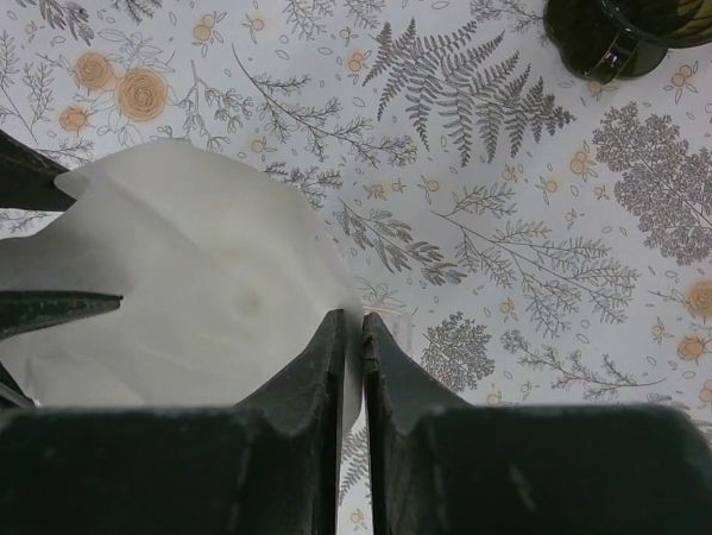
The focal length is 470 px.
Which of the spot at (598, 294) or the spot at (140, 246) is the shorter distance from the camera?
spot at (140, 246)
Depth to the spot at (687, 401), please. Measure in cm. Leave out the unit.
35.2
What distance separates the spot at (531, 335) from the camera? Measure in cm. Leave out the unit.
35.3
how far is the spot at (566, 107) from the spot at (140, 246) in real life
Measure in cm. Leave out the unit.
31.7
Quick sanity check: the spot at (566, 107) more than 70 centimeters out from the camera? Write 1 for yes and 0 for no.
0
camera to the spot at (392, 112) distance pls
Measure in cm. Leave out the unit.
34.6
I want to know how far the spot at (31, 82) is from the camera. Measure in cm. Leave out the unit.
35.3
